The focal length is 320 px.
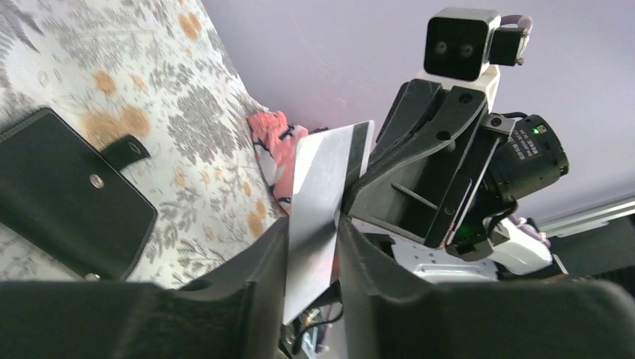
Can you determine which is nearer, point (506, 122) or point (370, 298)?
point (370, 298)

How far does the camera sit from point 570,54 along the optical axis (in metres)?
0.575

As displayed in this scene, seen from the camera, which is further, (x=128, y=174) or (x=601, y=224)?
(x=601, y=224)

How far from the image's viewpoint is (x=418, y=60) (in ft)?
1.999

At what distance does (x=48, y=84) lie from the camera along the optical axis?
0.225 m

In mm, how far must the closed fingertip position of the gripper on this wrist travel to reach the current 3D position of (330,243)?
12

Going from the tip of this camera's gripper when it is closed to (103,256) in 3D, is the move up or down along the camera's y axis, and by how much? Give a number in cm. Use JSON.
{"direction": "down", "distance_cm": 2.7}

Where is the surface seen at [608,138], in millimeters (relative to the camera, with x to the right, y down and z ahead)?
(583, -89, 642)

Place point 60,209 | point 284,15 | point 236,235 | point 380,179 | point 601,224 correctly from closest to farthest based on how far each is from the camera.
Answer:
point 380,179
point 60,209
point 236,235
point 284,15
point 601,224

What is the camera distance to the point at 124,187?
0.234m

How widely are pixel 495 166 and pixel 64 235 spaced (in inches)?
11.84

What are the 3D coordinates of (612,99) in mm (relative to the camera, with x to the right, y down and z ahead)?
(559, -160, 606)

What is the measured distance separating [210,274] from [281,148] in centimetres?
45.1

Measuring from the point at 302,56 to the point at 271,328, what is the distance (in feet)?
1.942

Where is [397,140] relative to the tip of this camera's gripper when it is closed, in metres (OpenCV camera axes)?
(0.047, -0.043, 0.038)

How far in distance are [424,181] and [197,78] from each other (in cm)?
36.1

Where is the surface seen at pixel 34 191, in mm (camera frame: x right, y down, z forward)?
(-157, 5, 175)

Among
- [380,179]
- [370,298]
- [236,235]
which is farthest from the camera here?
[236,235]

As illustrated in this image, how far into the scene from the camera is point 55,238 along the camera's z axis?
17.9 cm

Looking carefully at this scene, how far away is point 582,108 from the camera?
0.618 metres

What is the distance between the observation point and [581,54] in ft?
1.887

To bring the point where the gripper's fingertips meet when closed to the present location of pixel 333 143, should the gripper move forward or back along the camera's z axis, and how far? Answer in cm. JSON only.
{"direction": "back", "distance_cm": 2.5}

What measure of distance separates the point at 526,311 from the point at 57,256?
0.755 ft

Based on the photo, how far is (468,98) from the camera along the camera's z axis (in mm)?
201

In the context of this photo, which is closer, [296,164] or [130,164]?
[296,164]

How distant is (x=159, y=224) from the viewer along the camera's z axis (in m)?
0.276

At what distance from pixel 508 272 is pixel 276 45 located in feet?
1.821
